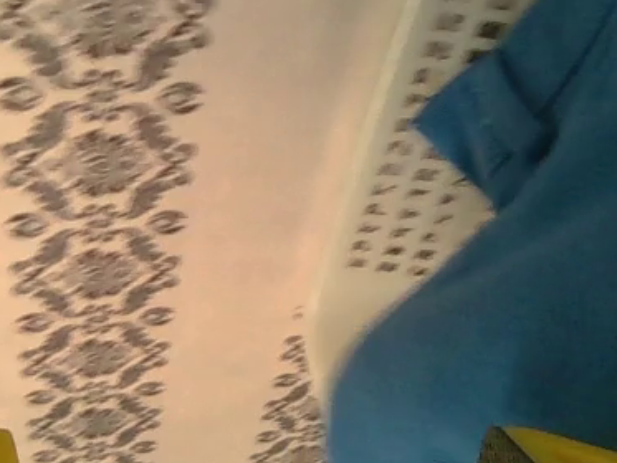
What's the camera's distance to the surface at (338,197), in m? -> 0.276
What's the camera's distance to the surface at (204,174), in m? -> 0.253
What's the camera's distance to the surface at (20,452), in m? -> 0.348
What's the camera's distance to the surface at (90,265), in m? -> 0.269
What's the camera's distance to the surface at (95,5), in m? -> 0.195
What's the camera's distance to the surface at (68,414), in m? -> 0.336
How far is the surface at (95,5) away from the surface at (338,197), in m? -> 0.126
